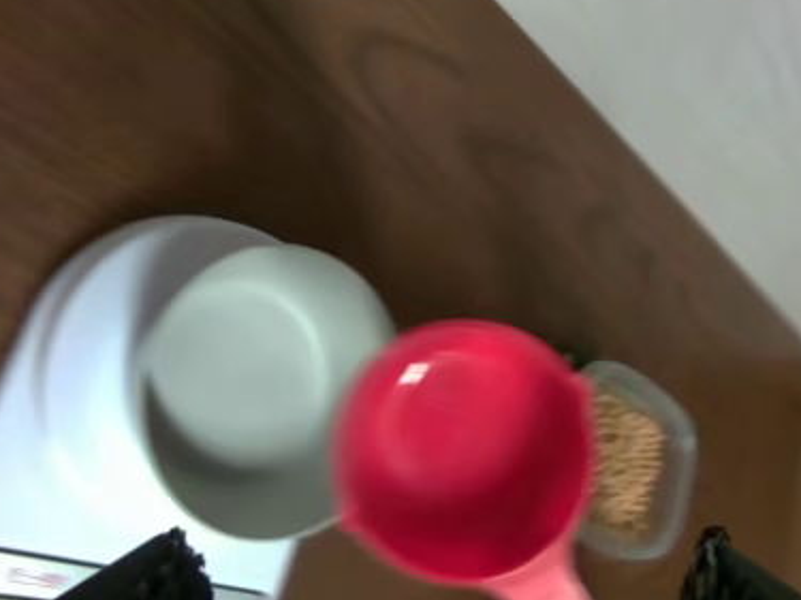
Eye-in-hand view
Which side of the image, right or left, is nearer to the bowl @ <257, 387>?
left

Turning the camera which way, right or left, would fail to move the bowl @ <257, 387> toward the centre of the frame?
right

